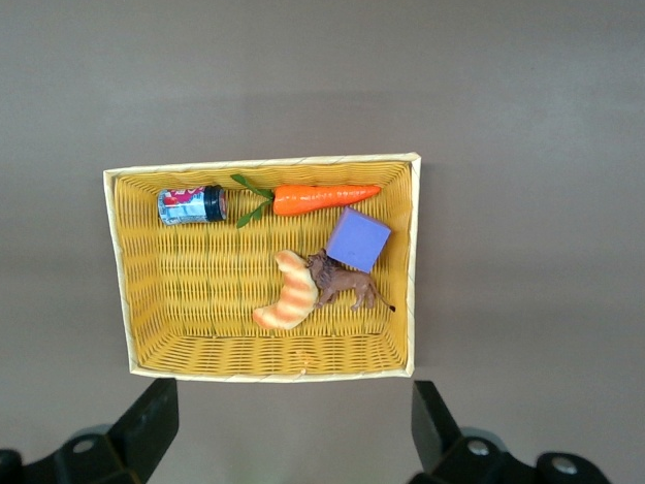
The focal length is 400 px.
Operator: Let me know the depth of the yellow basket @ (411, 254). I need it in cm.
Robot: Around 49.4 centimeters
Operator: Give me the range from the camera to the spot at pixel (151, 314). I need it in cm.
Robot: Around 56.5 centimeters
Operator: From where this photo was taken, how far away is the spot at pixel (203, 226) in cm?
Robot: Around 56.1 centimeters
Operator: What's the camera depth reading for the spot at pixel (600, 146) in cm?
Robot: Around 52.3 centimeters
